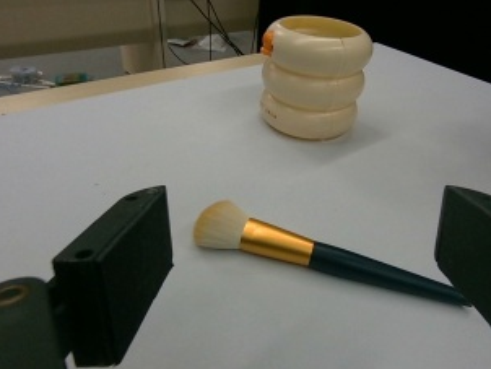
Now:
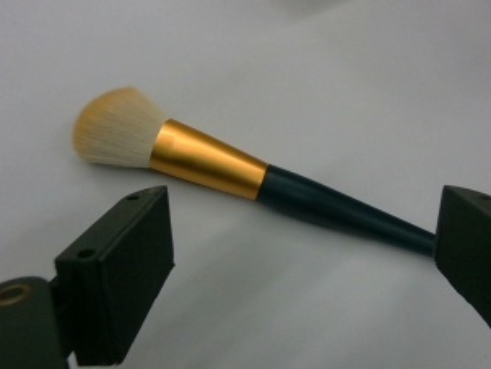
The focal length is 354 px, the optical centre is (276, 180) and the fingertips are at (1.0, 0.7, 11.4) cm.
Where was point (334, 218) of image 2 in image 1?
[362, 273]
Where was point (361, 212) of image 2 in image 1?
[383, 269]
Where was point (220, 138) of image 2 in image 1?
[283, 227]
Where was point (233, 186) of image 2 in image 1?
[293, 256]
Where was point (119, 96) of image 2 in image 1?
[220, 206]
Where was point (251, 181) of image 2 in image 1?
[304, 252]
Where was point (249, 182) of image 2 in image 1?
[303, 253]
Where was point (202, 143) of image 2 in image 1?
[272, 230]
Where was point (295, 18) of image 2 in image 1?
[321, 164]
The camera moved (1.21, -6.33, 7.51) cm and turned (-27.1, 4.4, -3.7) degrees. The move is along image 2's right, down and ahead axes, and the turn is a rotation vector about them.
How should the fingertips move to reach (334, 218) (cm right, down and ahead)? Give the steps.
Same point in image 1: (362, 273)
Lens distortion: small
With the camera's turn undone = (362, 273) rotated by (27.1, -4.4, 3.7) degrees = (332, 107)
Disparity in y = 107 - 218 = -111 px
Pixels from centre = 107 - 180 = -73 px
Depth = (focal length · move down - pixels from centre · move ahead) / disparity = (354 · (-6.33) - (-73) · 7.51) / (-111) = (-2240.82 - (-548.23)) / (-111) = -1692.59 / (-111) = 15.2 cm
Right of the camera = (x - centre x) · depth / focal length = (334 - 276) · 15.2 / 354 = 2.5 cm
Down from the camera = (y - centre y) · depth / focal length = (218 - 180) · 15.2 / 354 = 1.6 cm
Offset = (right, down, depth) - fingertips = (2.5, 1.6, 15.2) - (1.0, 0.7, 11.4) = (1.5, 0.9, 3.8) cm
If I closed now, would that point be between the fingertips? no
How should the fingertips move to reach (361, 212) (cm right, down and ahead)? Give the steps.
Same point in image 1: (383, 269)
Lens distortion: small
With the camera's turn undone = (383, 269) rotated by (27.1, -4.4, 3.7) degrees = (352, 104)
Disparity in y = 104 - 212 = -108 px
Pixels from centre = 104 - 180 = -76 px
Depth = (focal length · move down - pixels from centre · move ahead) / disparity = (354 · (-6.33) - (-76) · 7.51) / (-108) = (-2240.82 - (-570.76)) / (-108) = -1670.06 / (-108) = 15.5 cm
Right of the camera = (x - centre x) · depth / focal length = (361 - 276) · 15.5 / 354 = 3.7 cm
Down from the camera = (y - centre y) · depth / focal length = (212 - 180) · 15.5 / 354 = 1.4 cm
Offset = (right, down, depth) - fingertips = (3.7, 1.4, 15.5) - (1.0, 0.7, 11.4) = (2.7, 0.7, 4.1) cm
If I closed now, would that point be between the fingertips? no
